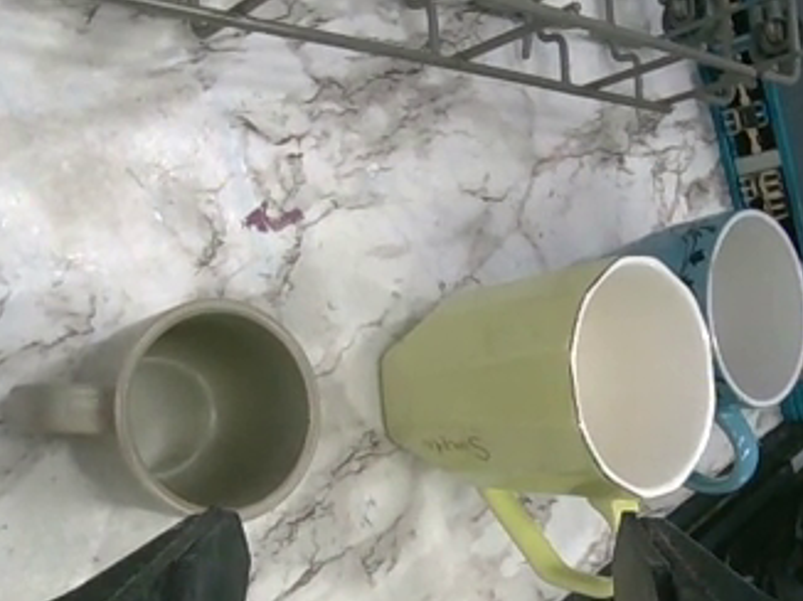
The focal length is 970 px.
Moving the blue mug located at column 740, row 267 only sideways to close the gap with the pale yellow mug located at column 565, row 380, does it go right or left?
left
Suppose the pale yellow mug located at column 565, row 380 and the blue mug located at column 740, row 267 switched positions. On which side of the blue mug located at column 740, row 267 would the pale yellow mug located at column 565, row 380 then be, right or left?
right
If one arm comes in from the left edge of the photo and another from the right, which arm is nearer to the grey-beige mug located at column 193, row 410, left or right?
left
Suppose a camera move to centre the grey-beige mug located at column 193, row 410 is too small. Which side of centre will the grey-beige mug located at column 193, row 410 still be on, right or left?
left
